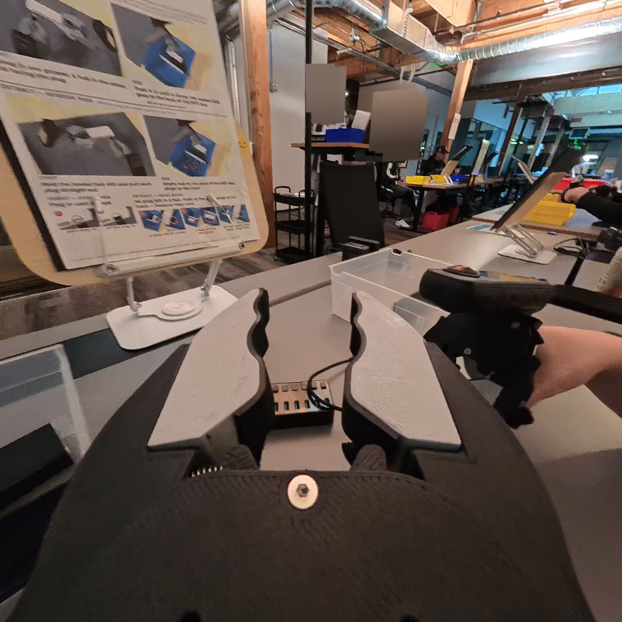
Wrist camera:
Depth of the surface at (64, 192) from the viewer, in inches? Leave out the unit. 12.4
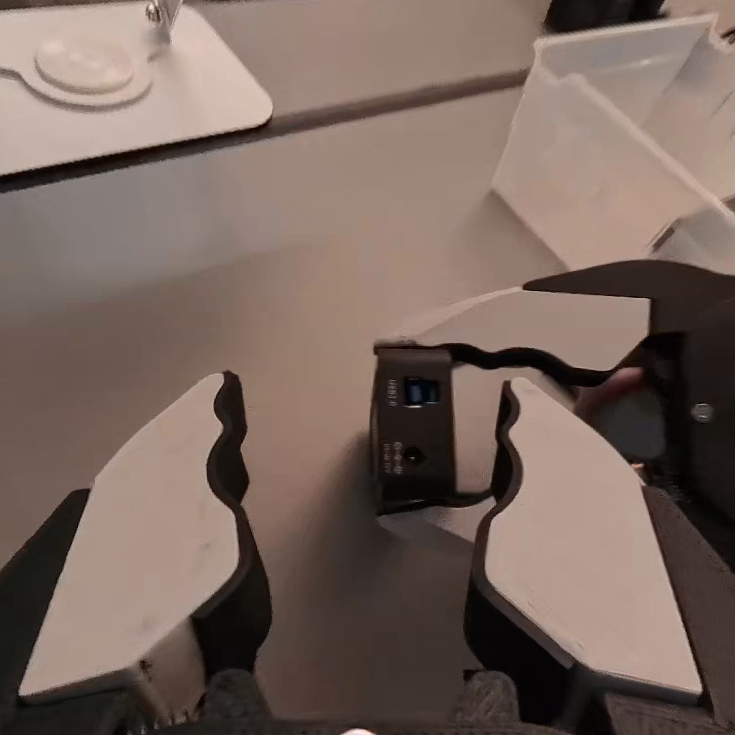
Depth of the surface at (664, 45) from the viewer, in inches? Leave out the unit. 16.1
